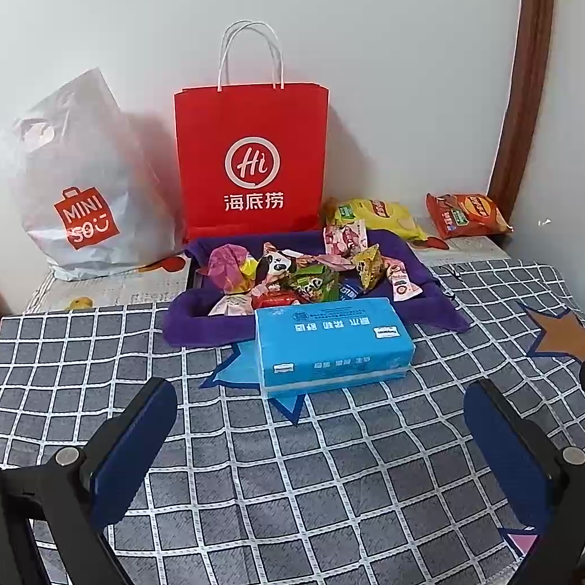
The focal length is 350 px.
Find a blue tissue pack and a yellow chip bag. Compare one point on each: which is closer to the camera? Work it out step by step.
Blue tissue pack: at (315, 347), depth ≈ 33.4 cm
Yellow chip bag: at (378, 213), depth ≈ 64.7 cm
Comparison: 33.4 < 64.7
Closer to the camera: blue tissue pack
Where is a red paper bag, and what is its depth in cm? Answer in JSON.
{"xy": [252, 144], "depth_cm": 49.3}
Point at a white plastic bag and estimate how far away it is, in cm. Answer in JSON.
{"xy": [90, 205], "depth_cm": 43.2}
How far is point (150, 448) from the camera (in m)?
0.085
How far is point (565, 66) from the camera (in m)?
0.487
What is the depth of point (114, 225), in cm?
45.9
